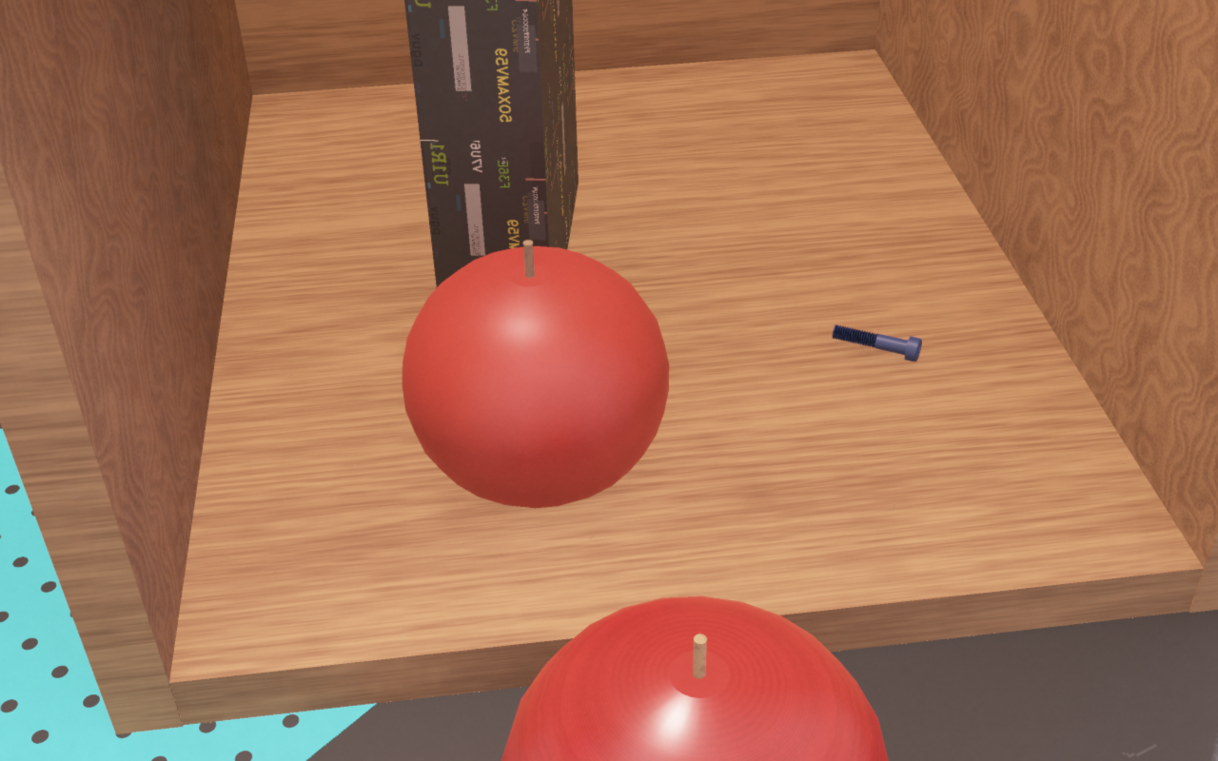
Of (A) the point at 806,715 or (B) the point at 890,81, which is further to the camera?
(B) the point at 890,81

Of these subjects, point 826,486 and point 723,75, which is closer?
point 826,486

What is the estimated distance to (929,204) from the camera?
52.4 cm

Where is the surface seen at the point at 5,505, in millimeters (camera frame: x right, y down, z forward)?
(-183, 38, 429)

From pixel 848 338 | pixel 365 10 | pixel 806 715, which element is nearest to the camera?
pixel 806 715

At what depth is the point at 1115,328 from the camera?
0.417 meters

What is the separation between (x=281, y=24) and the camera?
22.96 inches

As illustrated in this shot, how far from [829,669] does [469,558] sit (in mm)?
127

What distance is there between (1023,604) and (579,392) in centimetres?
13.2

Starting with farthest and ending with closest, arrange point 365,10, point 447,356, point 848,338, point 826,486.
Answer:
point 365,10 → point 848,338 → point 826,486 → point 447,356

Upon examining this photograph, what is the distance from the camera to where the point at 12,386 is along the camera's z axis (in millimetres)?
292

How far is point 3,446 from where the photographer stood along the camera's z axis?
45.1cm

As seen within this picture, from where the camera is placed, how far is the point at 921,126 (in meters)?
0.570

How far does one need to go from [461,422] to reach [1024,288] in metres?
0.218

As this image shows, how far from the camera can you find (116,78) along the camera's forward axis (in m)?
0.358

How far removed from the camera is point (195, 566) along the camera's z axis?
385mm

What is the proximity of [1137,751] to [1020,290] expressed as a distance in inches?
6.95

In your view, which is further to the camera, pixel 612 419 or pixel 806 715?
pixel 612 419

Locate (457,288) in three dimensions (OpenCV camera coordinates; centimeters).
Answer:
(-4.0, -2.4, 37.5)

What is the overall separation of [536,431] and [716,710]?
108 mm

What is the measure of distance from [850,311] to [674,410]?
0.079m

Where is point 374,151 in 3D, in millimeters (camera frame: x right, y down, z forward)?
(-93, -91, 561)

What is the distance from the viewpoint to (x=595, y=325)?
36.4 centimetres
